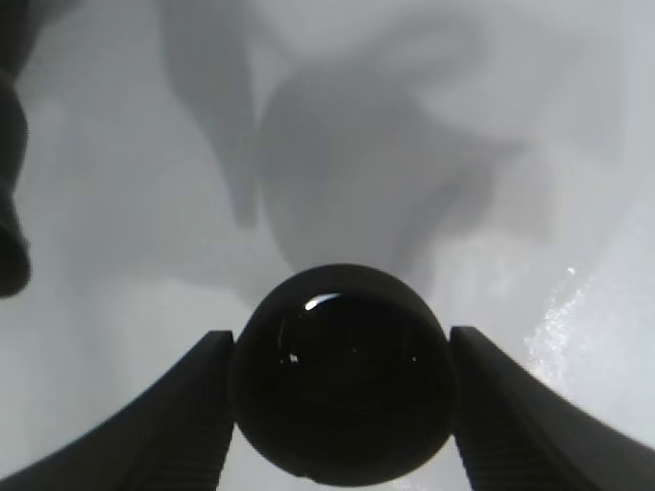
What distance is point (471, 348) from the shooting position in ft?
0.341

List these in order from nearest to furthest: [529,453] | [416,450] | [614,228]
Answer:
[529,453]
[416,450]
[614,228]

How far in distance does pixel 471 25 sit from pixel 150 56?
0.099 meters

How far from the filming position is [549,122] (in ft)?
0.505

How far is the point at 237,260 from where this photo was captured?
17.4cm

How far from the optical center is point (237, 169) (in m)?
0.168

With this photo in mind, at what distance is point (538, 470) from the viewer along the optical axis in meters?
0.064

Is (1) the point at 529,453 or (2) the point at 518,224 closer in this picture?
(1) the point at 529,453

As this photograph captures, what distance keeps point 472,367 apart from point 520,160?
83 mm

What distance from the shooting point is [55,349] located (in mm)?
190

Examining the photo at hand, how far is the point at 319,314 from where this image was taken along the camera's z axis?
5.10 inches

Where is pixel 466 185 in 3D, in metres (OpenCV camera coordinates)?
(0.043, -0.013, 0.161)

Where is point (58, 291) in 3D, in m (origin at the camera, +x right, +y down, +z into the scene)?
(-0.096, 0.023, 0.185)

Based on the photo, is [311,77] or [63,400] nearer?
[311,77]

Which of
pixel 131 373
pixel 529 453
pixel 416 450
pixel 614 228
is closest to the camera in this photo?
pixel 529 453

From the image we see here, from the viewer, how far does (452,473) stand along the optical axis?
0.289 feet

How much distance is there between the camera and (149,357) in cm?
18.6

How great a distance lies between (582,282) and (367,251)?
2.68 inches

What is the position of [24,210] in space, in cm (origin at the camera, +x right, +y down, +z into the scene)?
(-10.5, -0.6, 18.0)

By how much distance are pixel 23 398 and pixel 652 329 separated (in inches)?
8.78

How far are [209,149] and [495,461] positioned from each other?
0.426 feet

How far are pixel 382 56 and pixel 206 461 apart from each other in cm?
12.5

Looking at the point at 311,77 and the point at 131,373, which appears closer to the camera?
the point at 311,77
